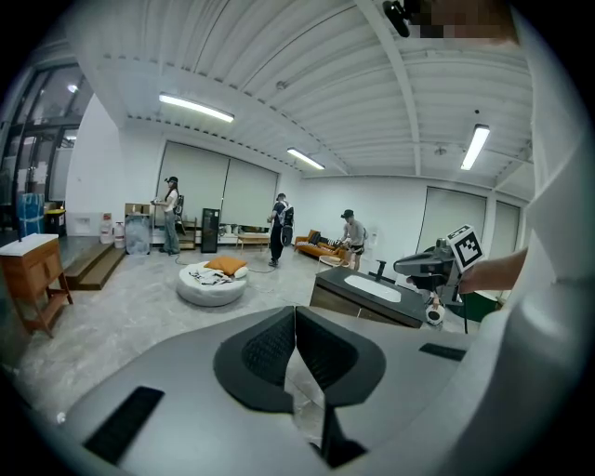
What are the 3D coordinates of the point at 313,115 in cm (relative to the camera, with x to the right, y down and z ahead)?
(31.1, -205.6, 188.3)

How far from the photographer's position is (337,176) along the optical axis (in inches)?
163.90

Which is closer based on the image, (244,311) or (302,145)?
(244,311)

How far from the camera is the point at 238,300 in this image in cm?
164.7

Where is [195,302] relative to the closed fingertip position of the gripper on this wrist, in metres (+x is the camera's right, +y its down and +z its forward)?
(-1.111, 0.657, 1.176)

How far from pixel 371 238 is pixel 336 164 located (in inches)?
85.60

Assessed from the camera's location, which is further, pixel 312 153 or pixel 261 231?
pixel 261 231

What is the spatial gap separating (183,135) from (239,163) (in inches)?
67.13

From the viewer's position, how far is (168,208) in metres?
2.203

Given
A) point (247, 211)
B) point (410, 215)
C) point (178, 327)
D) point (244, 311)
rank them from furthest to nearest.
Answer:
point (247, 211) → point (410, 215) → point (244, 311) → point (178, 327)

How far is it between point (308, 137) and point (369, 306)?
298.5cm

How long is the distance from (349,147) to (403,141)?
1152 mm

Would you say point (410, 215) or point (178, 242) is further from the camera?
point (410, 215)

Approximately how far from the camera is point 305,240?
465.5cm

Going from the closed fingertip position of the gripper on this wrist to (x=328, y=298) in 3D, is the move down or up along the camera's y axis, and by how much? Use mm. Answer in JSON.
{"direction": "down", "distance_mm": 399}

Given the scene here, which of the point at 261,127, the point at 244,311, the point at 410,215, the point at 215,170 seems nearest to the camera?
the point at 244,311

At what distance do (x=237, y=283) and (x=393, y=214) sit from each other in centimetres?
374.9

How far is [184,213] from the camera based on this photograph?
9.847ft

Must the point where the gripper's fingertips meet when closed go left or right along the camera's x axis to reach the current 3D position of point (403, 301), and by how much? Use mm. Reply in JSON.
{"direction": "right", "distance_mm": 727}

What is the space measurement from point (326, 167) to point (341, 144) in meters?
1.547

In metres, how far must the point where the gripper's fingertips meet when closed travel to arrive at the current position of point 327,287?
0.963

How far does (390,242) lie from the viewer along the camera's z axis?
316.7cm

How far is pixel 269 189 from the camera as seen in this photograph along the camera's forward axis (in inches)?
179.80

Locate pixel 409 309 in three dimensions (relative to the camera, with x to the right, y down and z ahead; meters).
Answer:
(0.715, 0.441, 0.678)

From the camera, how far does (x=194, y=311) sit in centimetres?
123.1

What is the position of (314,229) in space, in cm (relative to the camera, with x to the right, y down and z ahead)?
(66.9, -32.9, 474.6)

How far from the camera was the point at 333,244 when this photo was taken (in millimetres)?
4230
